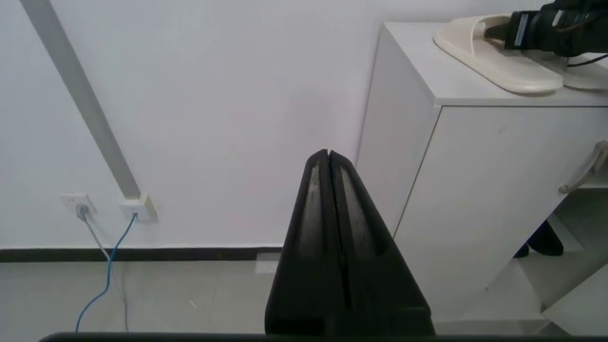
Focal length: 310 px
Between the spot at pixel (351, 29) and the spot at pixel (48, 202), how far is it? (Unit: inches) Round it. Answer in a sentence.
A straight line from the spot at pixel (48, 202) to the spot at pixel (351, 29) would be 36 in long.
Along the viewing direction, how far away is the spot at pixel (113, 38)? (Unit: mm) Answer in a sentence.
The spot at pixel (113, 38) is at a depth of 559 mm.
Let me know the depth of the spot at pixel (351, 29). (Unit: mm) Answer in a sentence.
The distance from the camera to the spot at pixel (351, 29) is 564 mm.
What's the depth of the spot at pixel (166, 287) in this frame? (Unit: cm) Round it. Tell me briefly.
The spot at pixel (166, 287) sits 100 cm from the camera.
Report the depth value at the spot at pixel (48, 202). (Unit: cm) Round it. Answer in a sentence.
The spot at pixel (48, 202) is at a depth of 87 cm.
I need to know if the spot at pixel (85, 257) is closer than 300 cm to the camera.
Yes
